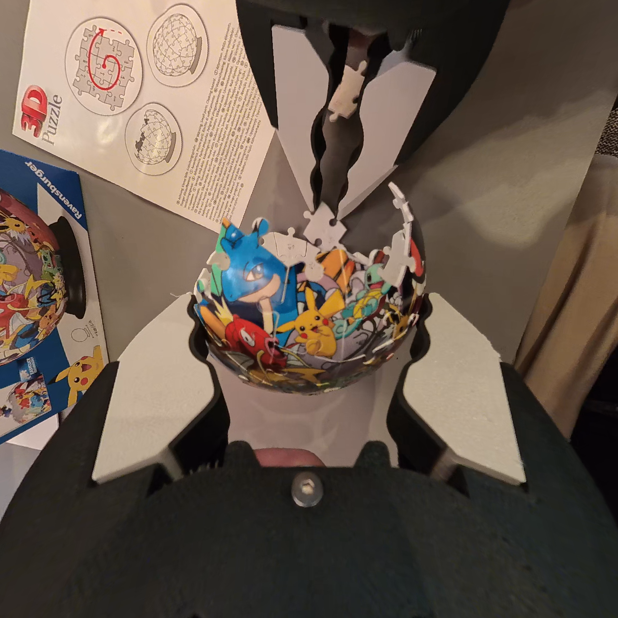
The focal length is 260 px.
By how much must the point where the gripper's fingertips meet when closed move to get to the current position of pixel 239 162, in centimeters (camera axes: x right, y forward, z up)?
(-5.3, 5.5, 10.2)

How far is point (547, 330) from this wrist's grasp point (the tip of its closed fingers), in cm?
22.3

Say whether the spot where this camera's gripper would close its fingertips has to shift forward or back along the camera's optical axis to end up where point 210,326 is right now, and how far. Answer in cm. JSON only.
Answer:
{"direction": "back", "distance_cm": 4.4}

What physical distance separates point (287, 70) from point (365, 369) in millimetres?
132

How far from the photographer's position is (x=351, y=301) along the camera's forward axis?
0.280ft

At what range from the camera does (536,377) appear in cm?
22.3

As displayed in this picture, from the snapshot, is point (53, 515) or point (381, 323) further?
point (381, 323)

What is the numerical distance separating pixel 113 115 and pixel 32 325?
0.171 metres

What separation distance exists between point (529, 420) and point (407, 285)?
0.167ft

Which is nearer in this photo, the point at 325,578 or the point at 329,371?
the point at 325,578

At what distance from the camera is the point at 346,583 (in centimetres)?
3.9

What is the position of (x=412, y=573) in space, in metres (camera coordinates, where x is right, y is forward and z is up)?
(0.016, 0.040, -0.040)

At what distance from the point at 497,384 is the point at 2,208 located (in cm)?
28.4

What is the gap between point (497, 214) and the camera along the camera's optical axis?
181 millimetres

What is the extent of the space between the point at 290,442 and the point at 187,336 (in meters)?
0.189

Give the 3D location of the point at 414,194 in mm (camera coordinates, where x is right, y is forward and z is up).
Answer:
(76, 186, 82)

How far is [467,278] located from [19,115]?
38.2 centimetres

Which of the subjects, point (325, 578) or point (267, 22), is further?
point (267, 22)

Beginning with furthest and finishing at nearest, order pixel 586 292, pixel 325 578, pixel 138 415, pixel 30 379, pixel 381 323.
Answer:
1. pixel 586 292
2. pixel 30 379
3. pixel 381 323
4. pixel 138 415
5. pixel 325 578

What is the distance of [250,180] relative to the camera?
0.199 meters

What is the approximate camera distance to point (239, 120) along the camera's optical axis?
0.192 meters

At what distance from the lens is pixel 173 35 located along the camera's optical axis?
18.6cm

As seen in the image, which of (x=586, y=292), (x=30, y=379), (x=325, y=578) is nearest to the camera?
(x=325, y=578)

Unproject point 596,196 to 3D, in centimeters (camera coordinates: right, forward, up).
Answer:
(23.1, 20.9, 9.1)

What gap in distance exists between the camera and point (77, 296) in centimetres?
21.7

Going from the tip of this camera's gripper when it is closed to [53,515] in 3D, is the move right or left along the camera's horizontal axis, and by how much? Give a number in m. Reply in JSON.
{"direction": "left", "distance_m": 0.049}

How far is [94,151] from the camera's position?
0.691 ft
